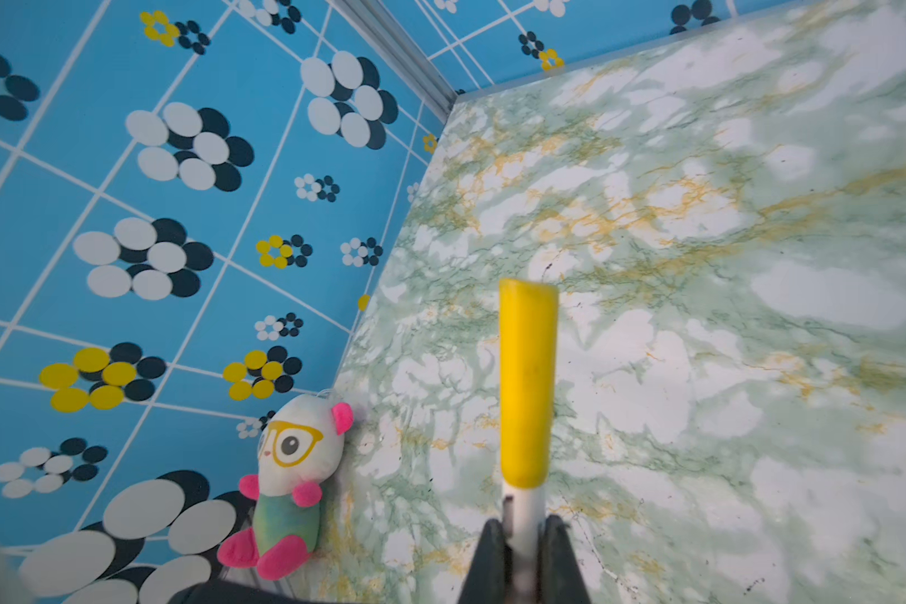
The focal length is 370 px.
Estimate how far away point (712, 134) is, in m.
0.341
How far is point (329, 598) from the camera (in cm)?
46.0
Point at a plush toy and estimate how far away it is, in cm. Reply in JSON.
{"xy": [302, 439], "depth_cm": 45.3}
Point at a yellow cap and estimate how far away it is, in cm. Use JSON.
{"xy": [528, 300], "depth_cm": 6.6}
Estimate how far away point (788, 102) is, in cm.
30.7
